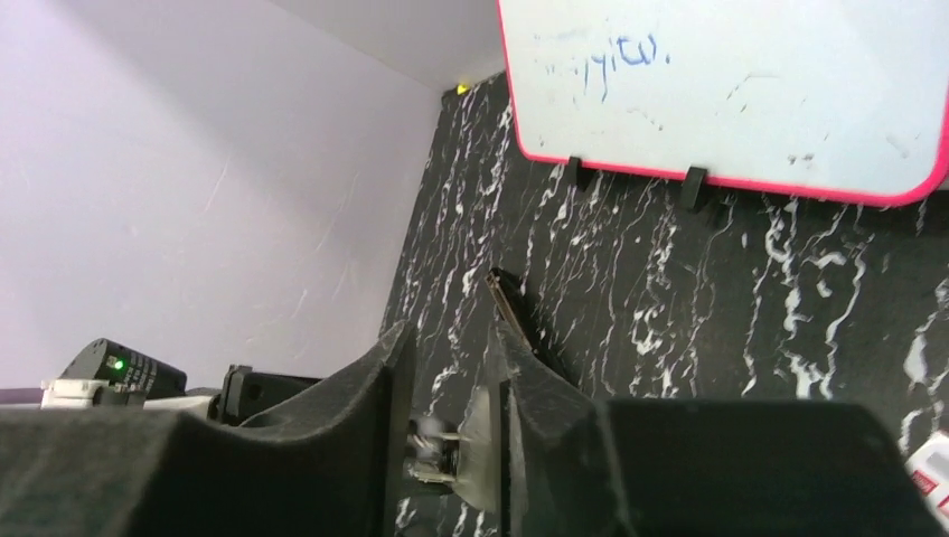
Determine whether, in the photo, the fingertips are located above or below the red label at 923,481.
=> above
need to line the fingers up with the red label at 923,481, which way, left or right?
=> right
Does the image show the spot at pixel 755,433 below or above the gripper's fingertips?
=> below
